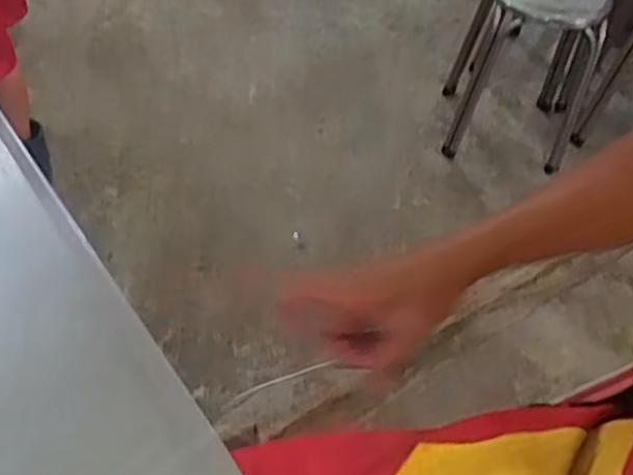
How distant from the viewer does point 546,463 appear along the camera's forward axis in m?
0.47

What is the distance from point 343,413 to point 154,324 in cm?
45.3

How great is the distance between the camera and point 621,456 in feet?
1.56

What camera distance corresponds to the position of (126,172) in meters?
1.79

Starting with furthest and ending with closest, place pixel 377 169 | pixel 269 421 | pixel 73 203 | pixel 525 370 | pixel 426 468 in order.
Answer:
pixel 377 169
pixel 73 203
pixel 525 370
pixel 269 421
pixel 426 468

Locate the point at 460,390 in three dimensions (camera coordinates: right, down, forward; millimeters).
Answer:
(311, 331, 1549)

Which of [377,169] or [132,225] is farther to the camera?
[377,169]

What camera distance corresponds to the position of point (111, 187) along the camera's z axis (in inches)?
69.07

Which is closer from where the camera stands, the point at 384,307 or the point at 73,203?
the point at 384,307

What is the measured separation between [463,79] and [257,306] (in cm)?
95.8

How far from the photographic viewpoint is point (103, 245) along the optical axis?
1.62m

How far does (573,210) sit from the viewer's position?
0.51m

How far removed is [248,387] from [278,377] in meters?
0.07

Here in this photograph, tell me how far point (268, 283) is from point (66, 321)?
1043mm

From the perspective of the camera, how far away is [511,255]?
0.52m

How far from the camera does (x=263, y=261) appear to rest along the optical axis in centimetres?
167.5

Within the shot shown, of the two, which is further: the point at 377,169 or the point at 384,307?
the point at 377,169

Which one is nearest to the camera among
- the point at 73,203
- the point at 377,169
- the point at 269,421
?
the point at 269,421

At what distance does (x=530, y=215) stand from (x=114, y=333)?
35.7 centimetres

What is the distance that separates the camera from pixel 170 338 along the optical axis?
149.8 centimetres

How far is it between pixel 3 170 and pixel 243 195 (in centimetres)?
113.8

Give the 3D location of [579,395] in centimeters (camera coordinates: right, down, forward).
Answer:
(25.1, 15.1, 69.4)

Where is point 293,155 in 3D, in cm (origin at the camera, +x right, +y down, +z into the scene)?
(-6.7, -23.4, 194.1)
